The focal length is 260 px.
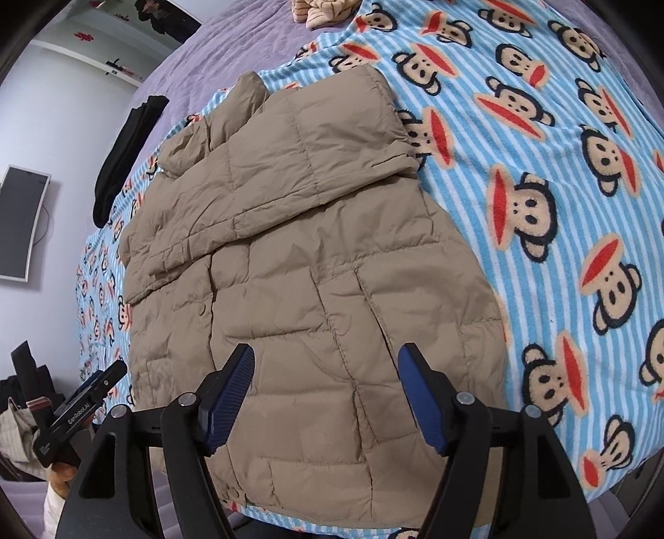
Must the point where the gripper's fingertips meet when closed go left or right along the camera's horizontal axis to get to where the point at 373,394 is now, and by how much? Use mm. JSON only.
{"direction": "right", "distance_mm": 36}

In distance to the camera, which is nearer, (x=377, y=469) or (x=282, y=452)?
(x=377, y=469)

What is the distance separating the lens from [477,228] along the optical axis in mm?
186

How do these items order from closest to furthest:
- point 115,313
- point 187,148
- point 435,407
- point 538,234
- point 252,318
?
point 435,407 → point 538,234 → point 252,318 → point 187,148 → point 115,313

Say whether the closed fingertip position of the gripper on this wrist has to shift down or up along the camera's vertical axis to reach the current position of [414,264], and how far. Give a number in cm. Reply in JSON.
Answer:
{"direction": "up", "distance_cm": 5.1}

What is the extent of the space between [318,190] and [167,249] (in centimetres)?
23.4

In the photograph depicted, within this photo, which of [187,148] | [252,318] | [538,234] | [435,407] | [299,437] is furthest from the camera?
[187,148]

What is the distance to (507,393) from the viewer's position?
161 millimetres

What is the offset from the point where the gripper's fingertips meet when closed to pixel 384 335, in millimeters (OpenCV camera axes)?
(45, 4, 61)

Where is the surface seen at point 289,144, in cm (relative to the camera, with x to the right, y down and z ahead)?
(-3.6, -14.1, 23.2)

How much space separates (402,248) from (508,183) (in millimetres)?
118

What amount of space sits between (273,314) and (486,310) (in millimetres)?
178

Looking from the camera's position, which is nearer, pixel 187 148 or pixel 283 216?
pixel 283 216

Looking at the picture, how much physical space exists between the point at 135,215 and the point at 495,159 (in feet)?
1.791

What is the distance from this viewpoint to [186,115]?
448mm

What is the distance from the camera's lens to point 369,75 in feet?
0.666

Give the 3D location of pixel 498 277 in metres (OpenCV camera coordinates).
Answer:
(0.145, -0.005, 0.178)

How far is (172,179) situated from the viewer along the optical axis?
0.361 metres

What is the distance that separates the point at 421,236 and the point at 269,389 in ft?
0.607

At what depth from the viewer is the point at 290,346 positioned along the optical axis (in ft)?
0.698

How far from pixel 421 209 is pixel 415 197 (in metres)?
0.011

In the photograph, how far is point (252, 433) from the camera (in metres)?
0.214

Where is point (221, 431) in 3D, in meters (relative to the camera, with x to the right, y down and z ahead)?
(-0.034, 0.049, 0.069)

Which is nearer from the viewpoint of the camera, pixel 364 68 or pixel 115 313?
pixel 364 68

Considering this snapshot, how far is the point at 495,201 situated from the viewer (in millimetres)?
177

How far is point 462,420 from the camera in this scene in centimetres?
6.3

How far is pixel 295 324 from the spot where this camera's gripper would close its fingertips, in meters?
0.090
